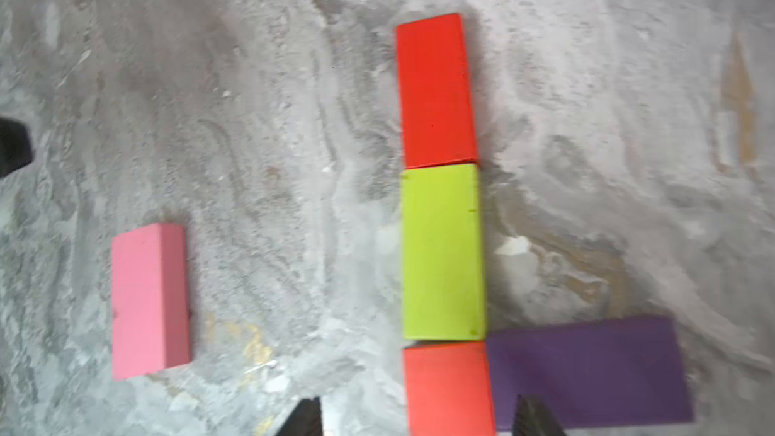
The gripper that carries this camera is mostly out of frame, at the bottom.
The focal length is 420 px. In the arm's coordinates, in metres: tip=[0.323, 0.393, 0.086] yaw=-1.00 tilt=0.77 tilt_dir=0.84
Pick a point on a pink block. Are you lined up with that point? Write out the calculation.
Pink block: pixel (149, 302)
Where the gripper would land if lowered straight down: (464, 383)
Gap right in the picture ≈ -0.139 m
Gap up in the picture ≈ 0.025 m
Picture right, in the arm's axes = (cos(yaw), sin(yaw)) = (cos(-1.00), sin(-1.00)) = (0.540, -0.841)
Picture up, in the arm's axes = (-sin(yaw), cos(yaw)) = (0.841, 0.540)
Move = gap right * picture right + gap up * picture up = -0.139 * (0.540, -0.841) + 0.025 * (0.841, 0.540) = (-0.054, 0.130) m
New position = tip + move = (0.323, 0.393) + (-0.054, 0.130) = (0.269, 0.523) m
Length of the move = sqrt((-0.054)^2 + 0.130^2) = 0.141 m
Lined up (within 0.02 m)? 0.141 >= 0.02, so no
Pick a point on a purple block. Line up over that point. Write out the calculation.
Purple block: pixel (603, 372)
Where the gripper would land if lowered straight down: (464, 383)
Gap right in the picture ≈ 0.045 m
Gap up in the picture ≈ 0.005 m
Picture right, in the arm's axes = (cos(yaw), sin(yaw)) = (cos(-1.00), sin(-1.00)) = (0.540, -0.841)
Picture up, in the arm's axes = (-sin(yaw), cos(yaw)) = (0.841, 0.540)
Move = gap right * picture right + gap up * picture up = 0.045 * (0.540, -0.841) + 0.005 * (0.841, 0.540) = (0.029, -0.035) m
New position = tip + move = (0.323, 0.393) + (0.029, -0.035) = (0.352, 0.358) m
Length of the move = sqrt(0.029^2 + (-0.035)^2) = 0.045 m
Already lined up (within 0.02 m)? 0.045 >= 0.02, so no
